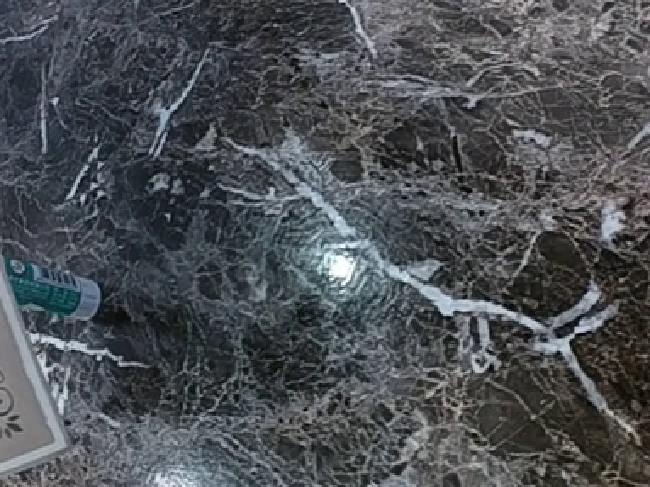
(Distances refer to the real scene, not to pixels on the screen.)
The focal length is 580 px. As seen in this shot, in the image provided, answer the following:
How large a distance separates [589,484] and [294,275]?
0.483ft

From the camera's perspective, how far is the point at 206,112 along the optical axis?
0.993ft

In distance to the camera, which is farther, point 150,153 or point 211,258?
point 150,153

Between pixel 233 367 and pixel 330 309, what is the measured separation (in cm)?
5.3

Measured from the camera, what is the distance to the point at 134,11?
0.362 m

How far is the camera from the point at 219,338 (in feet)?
0.856

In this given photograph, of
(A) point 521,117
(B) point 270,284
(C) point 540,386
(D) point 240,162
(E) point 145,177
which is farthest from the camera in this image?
(E) point 145,177

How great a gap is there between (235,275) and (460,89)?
5.16 inches

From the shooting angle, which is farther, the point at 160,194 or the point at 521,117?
the point at 160,194

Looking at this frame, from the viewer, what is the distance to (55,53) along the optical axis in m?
0.398

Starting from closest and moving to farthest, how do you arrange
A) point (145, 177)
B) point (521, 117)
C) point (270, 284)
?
point (521, 117) → point (270, 284) → point (145, 177)

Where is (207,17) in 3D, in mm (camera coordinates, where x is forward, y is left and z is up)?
(324, 68, 135)

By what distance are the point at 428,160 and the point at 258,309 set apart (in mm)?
98

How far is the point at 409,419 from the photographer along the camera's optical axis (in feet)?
0.698

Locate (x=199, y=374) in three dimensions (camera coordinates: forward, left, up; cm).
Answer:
(26.1, 5.8, -6.1)

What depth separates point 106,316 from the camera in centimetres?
29.7

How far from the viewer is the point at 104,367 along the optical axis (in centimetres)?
28.9

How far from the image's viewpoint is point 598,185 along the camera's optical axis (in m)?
0.203

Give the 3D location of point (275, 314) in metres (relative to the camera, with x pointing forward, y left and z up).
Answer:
(0.251, 0.021, -0.031)

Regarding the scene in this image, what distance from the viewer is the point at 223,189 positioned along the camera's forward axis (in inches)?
11.14

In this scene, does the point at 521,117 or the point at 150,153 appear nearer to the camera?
the point at 521,117

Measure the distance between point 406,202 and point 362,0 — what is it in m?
0.112

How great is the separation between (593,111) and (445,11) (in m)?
0.085
